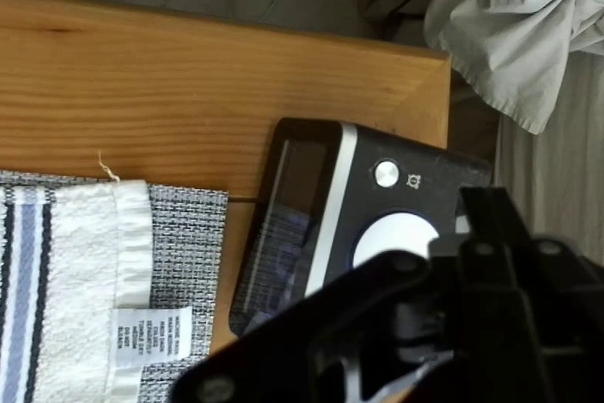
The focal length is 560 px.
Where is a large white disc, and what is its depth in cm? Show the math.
Pixel: (393, 234)
Edge pixels: (358, 242), (437, 232)
Size in the image = sqrt((437 - 358)**2 + (242 - 232)**2) = 80 px
Actual size ~ 3.4 cm
Distance from the camera = focal length * actual size / size in the image = 560 * 3.4 / 80 = 23.8 cm
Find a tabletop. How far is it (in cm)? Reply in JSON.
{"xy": [121, 83], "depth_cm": 24.7}
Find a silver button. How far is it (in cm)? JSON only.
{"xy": [386, 173], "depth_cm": 22.3}
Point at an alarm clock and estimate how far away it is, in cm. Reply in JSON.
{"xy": [352, 197], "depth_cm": 21.9}
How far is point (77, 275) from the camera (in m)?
0.24
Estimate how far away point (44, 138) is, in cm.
23.7
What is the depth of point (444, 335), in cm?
12.5
